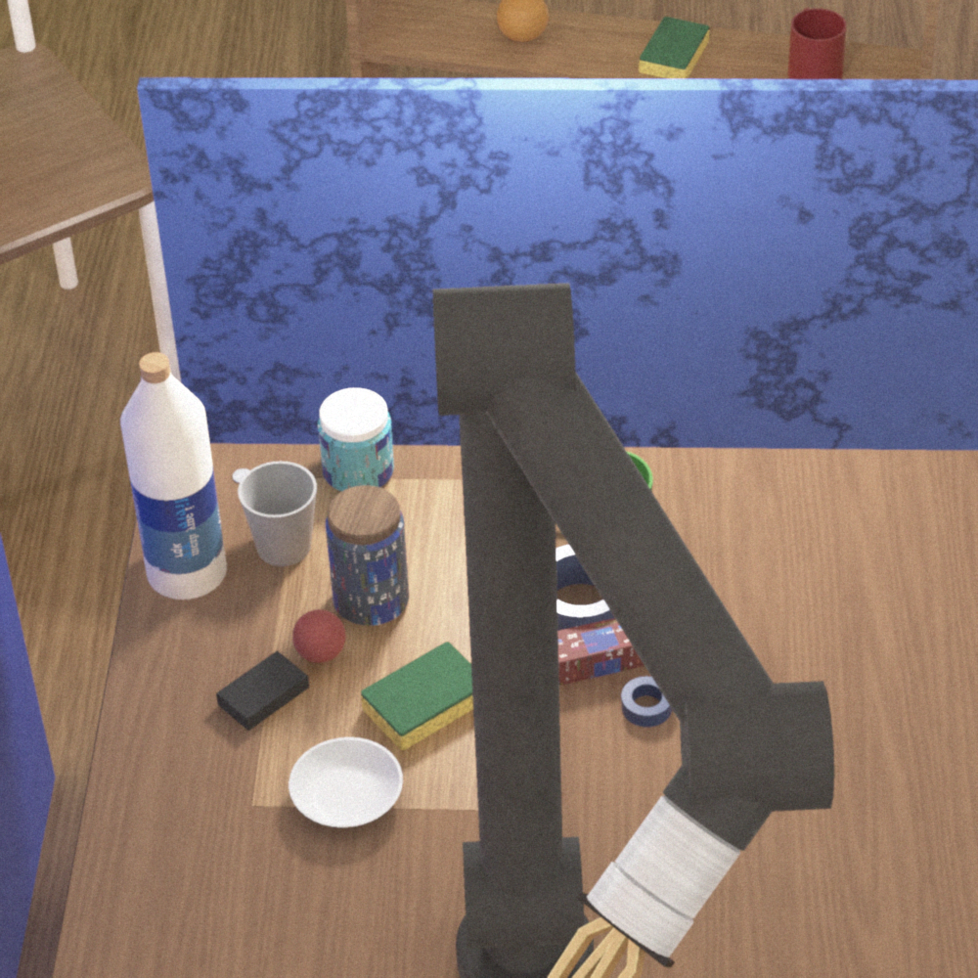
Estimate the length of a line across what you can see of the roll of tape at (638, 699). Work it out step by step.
True size ≈ 5.5 cm
Edge pixels: (628, 682), (655, 725)
Apparent size = √((655 − 628)² + (725 − 682)²) = 51 px
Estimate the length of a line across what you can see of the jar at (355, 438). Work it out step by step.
True size ≈ 7.8 cm
Edge pixels: (320, 442), (390, 435)
Apparent size = √((390 − 320)² + (442 − 435)²) = 70 px
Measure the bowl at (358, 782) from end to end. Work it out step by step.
True size ≈ 11.4 cm
Edge pixels: (289, 782), (402, 782)
Apparent size = 402 − 289 = 113 px
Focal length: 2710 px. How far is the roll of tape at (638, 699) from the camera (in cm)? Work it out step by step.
Depth = focal length × true size / apparent size = 2710 × 5.5 / 51 = 292.3 cm
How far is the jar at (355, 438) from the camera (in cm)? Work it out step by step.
Depth = focal length × true size / apparent size = 2710 × 7.8 / 70 = 302.0 cm
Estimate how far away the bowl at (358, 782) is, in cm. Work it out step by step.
Depth = focal length × true size / apparent size = 2710 × 11.4 / 113 = 273.4 cm
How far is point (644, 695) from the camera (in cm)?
284.8
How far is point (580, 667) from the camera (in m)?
2.848
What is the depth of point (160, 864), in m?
2.712
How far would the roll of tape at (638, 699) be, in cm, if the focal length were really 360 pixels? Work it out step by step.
Depth = focal length × true size / apparent size = 360 × 5.5 / 51 = 38.8 cm
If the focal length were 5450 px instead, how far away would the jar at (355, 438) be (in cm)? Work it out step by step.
Depth = focal length × true size / apparent size = 5450 × 7.8 / 70 = 607.3 cm
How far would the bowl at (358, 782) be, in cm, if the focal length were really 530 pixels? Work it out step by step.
Depth = focal length × true size / apparent size = 530 × 11.4 / 113 = 53.5 cm
